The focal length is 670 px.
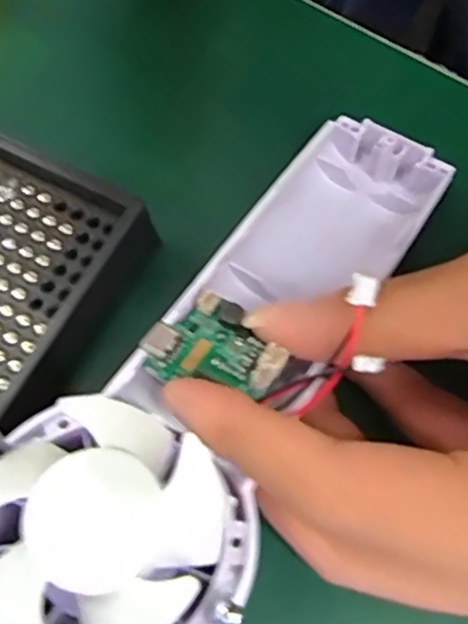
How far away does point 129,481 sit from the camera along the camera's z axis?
135 mm

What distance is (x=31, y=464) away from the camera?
138 mm

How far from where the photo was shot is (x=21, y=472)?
13.6 centimetres

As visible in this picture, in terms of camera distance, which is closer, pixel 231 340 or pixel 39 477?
pixel 39 477

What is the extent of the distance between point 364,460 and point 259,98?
6.28 inches

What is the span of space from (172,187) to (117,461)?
0.384ft

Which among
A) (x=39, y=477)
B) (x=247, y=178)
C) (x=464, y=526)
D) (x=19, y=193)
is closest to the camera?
(x=464, y=526)

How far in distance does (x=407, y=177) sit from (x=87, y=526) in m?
0.14

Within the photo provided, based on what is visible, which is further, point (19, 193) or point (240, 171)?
point (240, 171)

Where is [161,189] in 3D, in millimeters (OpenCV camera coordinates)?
(-25, -42, 227)

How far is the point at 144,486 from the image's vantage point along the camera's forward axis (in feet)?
0.44

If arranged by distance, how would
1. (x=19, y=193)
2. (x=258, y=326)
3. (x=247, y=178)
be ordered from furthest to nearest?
(x=247, y=178) > (x=19, y=193) > (x=258, y=326)

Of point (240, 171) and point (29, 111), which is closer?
point (29, 111)

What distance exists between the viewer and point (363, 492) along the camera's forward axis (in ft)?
0.40

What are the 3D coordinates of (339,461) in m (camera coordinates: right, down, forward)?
(0.020, 0.029, 0.128)

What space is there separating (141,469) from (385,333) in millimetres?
60

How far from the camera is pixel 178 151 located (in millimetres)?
231

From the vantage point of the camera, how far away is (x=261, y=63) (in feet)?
0.80

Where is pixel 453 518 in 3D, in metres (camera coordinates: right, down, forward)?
(0.037, 0.035, 0.113)

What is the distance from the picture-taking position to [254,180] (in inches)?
9.28

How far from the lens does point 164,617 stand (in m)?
0.12

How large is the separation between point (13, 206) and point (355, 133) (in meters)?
0.11

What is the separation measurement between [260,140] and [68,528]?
6.19 inches
